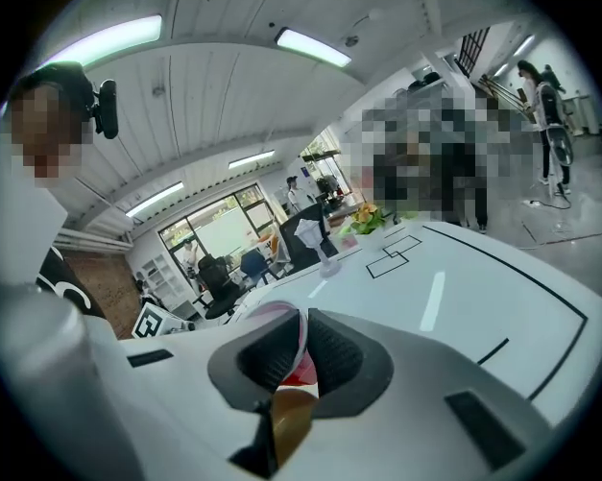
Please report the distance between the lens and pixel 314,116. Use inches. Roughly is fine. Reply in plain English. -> The estimated depth of pixel 314,116 from the camera is 114 in.
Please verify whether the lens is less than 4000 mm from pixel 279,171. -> No.
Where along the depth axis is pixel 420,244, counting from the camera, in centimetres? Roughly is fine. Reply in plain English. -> Measured from the camera, pixel 420,244 is 32 cm away.
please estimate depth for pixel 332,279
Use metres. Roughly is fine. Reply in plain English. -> Relative to the camera, pixel 332,279 sits at a depth of 0.41 m.
